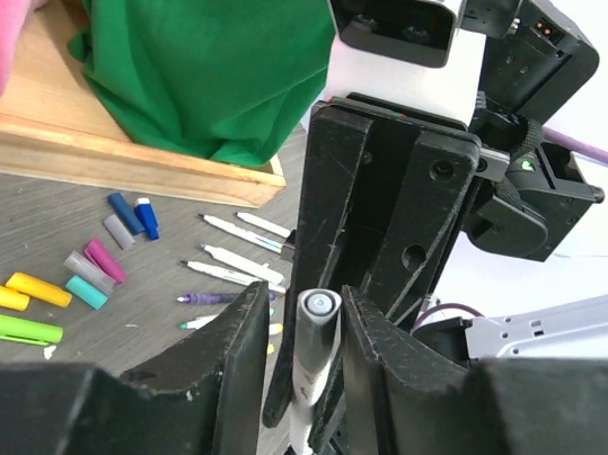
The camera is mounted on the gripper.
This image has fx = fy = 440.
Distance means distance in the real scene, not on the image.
Input: How much distance lies between point (x=150, y=267) and point (x=486, y=143), point to point?
Output: ~11.7in.
Input: If I'm looking through this camera, how far away is point (x=150, y=267)?
Output: ~15.7in.
Input: How far from the camera would you say point (x=162, y=347) is?
Output: ~14.6in.
Input: So how far away from us is point (x=62, y=336) in this picture?
Output: ~12.5in.
Input: Estimate how far from the lens point (x=75, y=51) is.
Output: ~17.2in.
Input: Point (x=486, y=143) closer than 20in to the lens? Answer yes or no.
Output: Yes.
Input: Tell me the distance from the viewpoint to point (x=318, y=402).
Output: ~6.2in.
